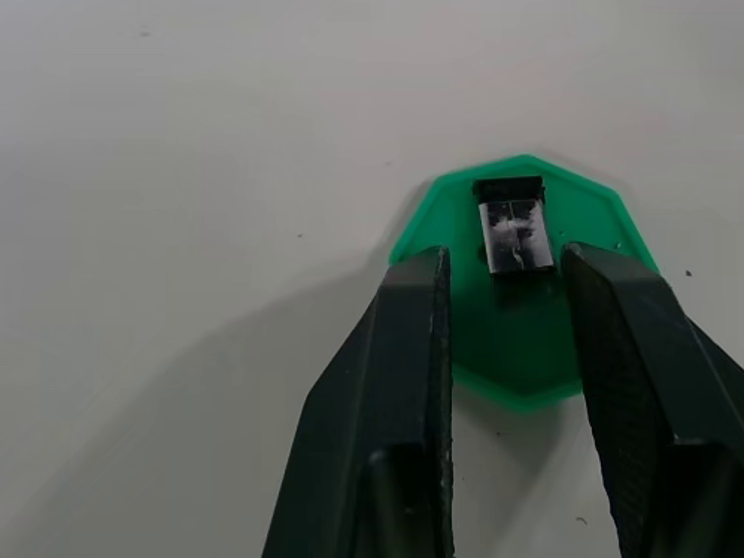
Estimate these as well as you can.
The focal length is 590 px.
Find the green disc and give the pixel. 521,354
